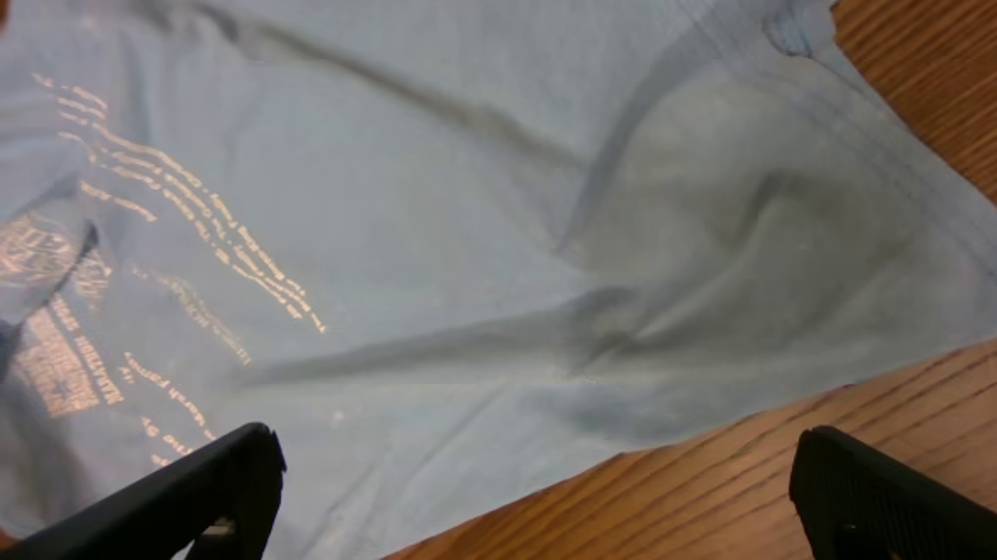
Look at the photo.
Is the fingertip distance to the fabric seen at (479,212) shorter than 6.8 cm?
No
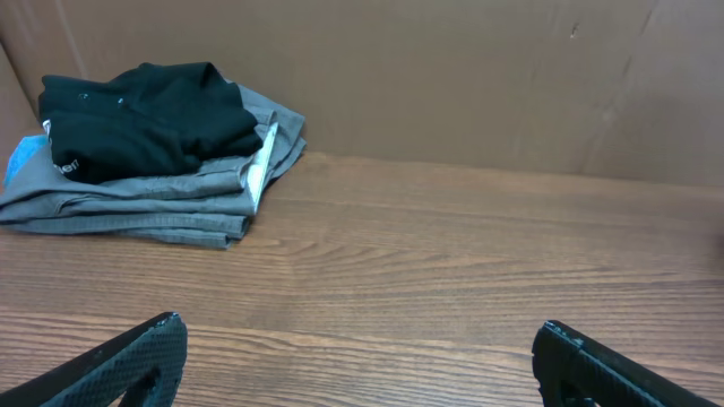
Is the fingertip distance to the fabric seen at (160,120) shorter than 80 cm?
Yes
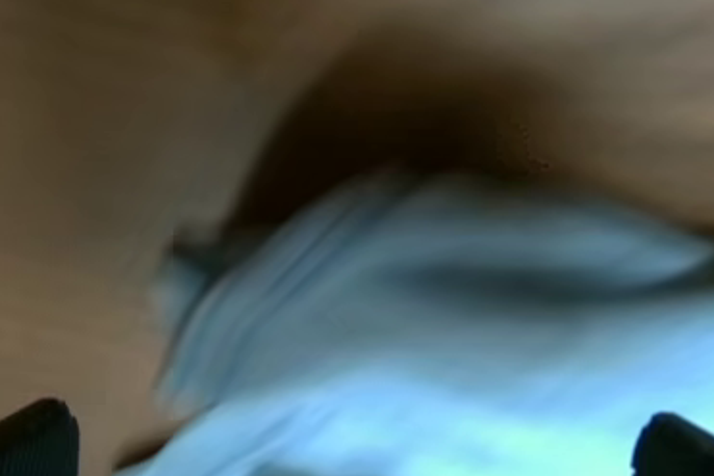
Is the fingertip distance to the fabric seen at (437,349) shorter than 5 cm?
No
